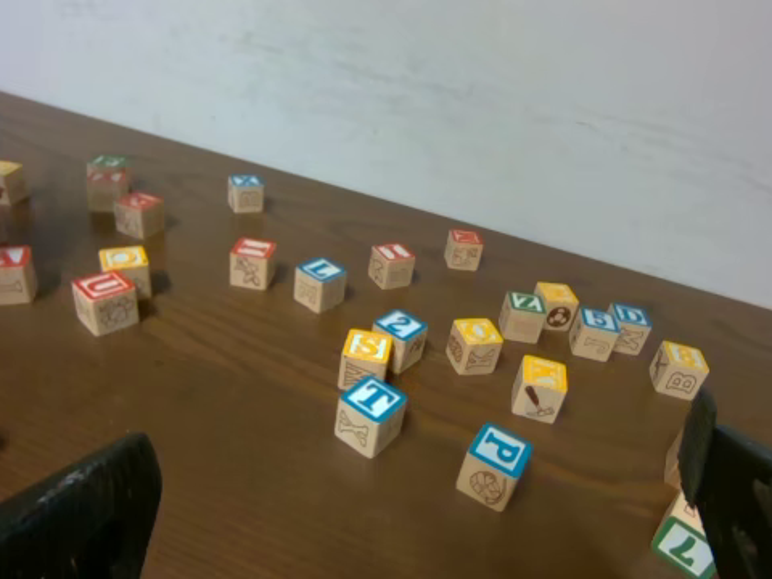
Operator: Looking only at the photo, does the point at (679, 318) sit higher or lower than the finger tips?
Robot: Higher.
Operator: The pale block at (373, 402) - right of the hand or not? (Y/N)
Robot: N.
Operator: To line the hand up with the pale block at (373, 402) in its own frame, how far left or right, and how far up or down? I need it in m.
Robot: 0.026 m to the left; 0.115 m down.
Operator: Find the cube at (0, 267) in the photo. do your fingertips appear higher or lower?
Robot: Lower.
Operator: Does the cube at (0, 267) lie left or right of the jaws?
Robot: Left.
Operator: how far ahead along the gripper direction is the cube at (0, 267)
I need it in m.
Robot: Approx. 0.247 m.
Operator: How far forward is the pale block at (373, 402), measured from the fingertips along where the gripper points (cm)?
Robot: Approx. 17.5 cm.
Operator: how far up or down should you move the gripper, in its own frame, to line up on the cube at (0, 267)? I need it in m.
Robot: 0.061 m down.
